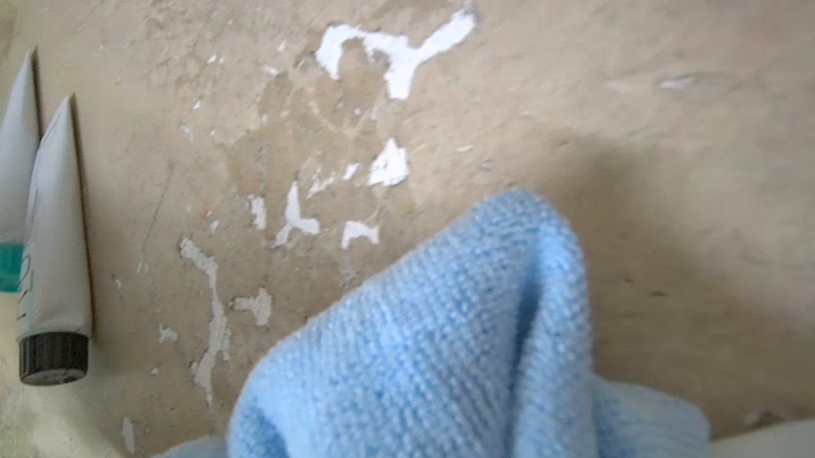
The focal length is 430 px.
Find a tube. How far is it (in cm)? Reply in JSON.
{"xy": [55, 277], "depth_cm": 22.7}
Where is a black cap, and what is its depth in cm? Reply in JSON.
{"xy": [50, 351], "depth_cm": 21.5}
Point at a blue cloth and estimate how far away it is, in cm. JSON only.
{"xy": [405, 441], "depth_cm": 6.6}
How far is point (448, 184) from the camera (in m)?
0.124
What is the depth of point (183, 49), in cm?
20.1
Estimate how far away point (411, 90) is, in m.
0.132
